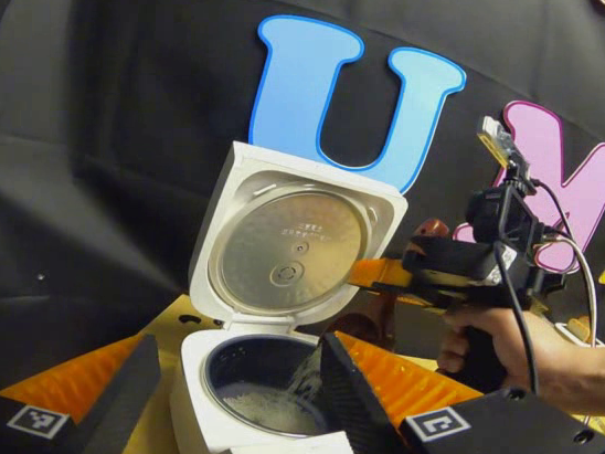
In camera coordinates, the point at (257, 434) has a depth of 0.28 meters.
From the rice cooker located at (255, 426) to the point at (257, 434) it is 0.01 meters.
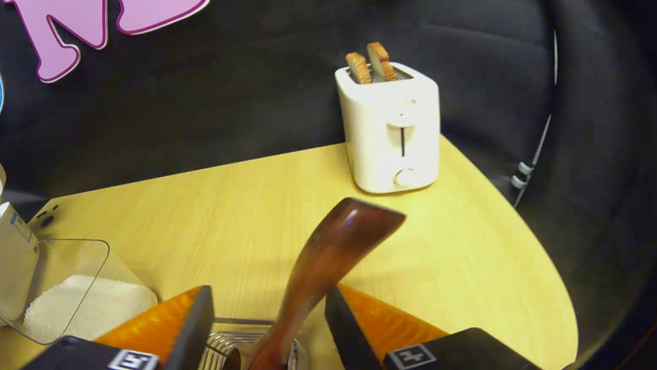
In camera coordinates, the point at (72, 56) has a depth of 0.24 meters.
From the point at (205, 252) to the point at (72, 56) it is 0.42 meters.
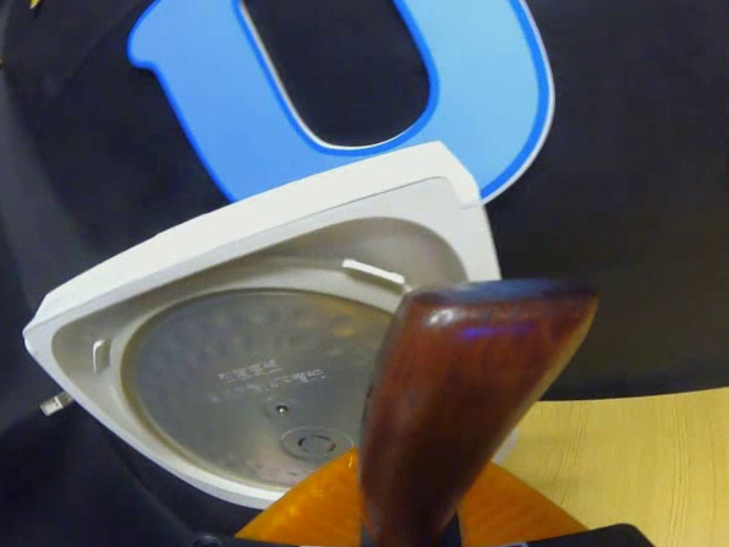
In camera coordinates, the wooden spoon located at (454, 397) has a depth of 0.06 meters.
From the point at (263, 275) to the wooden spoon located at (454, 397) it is 0.10 meters.
